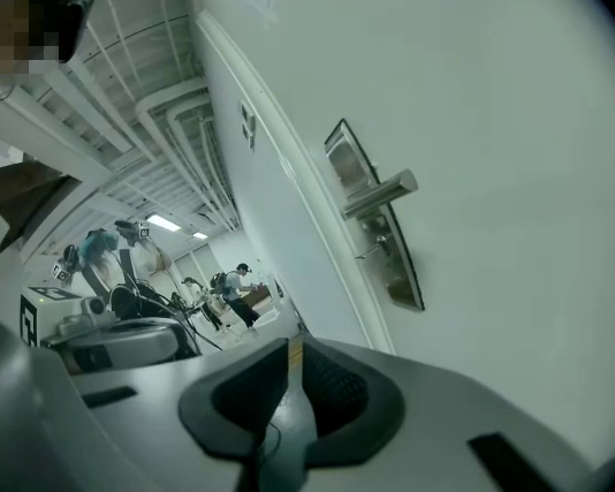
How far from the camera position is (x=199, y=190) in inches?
83.42

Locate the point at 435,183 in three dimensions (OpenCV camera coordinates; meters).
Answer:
(0.143, -0.069, 0.166)

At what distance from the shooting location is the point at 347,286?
1.471 feet

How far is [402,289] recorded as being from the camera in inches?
10.97

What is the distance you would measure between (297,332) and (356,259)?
6.996 feet

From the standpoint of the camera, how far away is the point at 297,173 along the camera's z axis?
1.335 ft

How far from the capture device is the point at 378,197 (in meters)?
0.173

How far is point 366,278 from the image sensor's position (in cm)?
38.5

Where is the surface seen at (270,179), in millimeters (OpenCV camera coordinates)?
(-148, -271, 669)

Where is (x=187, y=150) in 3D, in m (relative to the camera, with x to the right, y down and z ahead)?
(-1.128, -0.929, 1.323)

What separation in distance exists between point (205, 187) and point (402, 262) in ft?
8.800

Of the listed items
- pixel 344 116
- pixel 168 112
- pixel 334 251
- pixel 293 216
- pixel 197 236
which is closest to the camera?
pixel 344 116

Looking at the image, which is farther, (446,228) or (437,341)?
(437,341)

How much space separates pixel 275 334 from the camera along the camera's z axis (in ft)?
6.815

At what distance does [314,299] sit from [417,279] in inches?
29.08

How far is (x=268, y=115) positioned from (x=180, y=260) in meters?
5.007

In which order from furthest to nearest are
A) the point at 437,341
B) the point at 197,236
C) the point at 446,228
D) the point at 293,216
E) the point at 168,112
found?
the point at 197,236 → the point at 168,112 → the point at 293,216 → the point at 437,341 → the point at 446,228

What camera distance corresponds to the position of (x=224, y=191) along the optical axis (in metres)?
2.497

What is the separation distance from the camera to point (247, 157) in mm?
820

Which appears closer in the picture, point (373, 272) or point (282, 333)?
point (373, 272)

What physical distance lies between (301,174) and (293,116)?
0.428 feet

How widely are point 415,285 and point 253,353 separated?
26.6 centimetres

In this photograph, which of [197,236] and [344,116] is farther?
[197,236]
